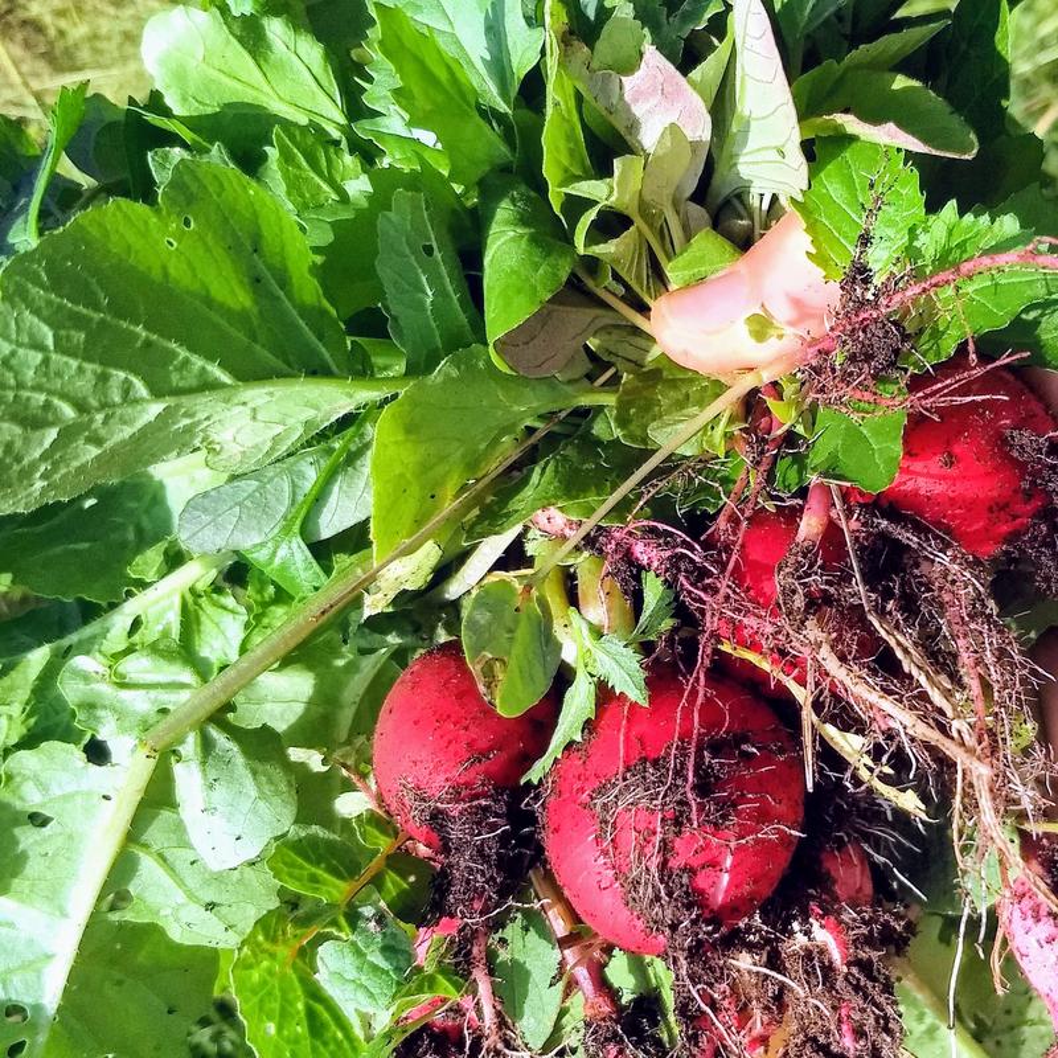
Looking through the camera, the red radish at (697, 813) is about 21 cm away.
The 3D distance between the leaf stem at (322, 611) and the red radish at (697, 813) comes to 6 cm.
The Euclidean distance from the small green leaflet at (448, 437) to point (160, 335) measures 4 cm.
The actual distance between point (281, 515) and point (229, 393) is close to 2 cm.
The depth of the small green leaflet at (448, 437) is 20 cm.
The camera sees the leaf stem at (322, 611) at a depth of 22 cm.
From the lens, point (913, 720) is about 21 cm away.
The distance between the lens and point (160, 335) is 20 cm.
